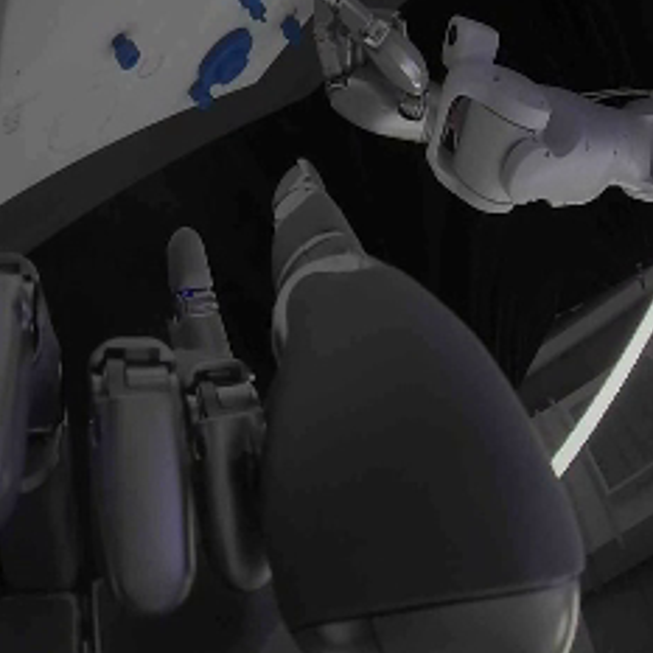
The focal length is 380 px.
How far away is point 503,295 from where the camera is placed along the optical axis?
4.022 ft

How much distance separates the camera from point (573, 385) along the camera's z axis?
2.35m

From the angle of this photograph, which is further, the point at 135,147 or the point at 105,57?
the point at 135,147

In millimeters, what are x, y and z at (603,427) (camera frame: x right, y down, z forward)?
(1703, 495, 1954)

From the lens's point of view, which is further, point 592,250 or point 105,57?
point 592,250

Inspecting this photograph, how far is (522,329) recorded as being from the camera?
128.2cm

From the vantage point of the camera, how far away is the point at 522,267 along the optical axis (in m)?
1.20

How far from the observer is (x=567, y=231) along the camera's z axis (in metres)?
1.15

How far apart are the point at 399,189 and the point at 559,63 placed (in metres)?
0.68

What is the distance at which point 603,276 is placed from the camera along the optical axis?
1.19 metres

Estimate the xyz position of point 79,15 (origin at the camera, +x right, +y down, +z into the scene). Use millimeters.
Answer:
(-114, -119, 130)

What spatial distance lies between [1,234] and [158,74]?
0.18m

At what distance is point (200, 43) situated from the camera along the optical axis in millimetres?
270

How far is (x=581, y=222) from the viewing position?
1132 millimetres

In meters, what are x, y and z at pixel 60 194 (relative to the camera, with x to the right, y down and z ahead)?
(-0.255, -0.102, 0.297)

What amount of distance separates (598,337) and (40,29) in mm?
3176

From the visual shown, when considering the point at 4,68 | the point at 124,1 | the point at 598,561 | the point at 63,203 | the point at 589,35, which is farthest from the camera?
the point at 598,561

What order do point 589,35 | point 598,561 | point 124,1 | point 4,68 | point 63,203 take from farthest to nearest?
point 598,561 > point 589,35 > point 63,203 > point 124,1 > point 4,68

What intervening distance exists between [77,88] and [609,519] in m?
2.61

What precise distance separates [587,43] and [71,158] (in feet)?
4.82

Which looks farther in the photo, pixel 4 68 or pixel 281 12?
pixel 281 12

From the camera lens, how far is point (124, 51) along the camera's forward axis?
16.8 cm

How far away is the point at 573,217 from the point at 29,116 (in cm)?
142.5
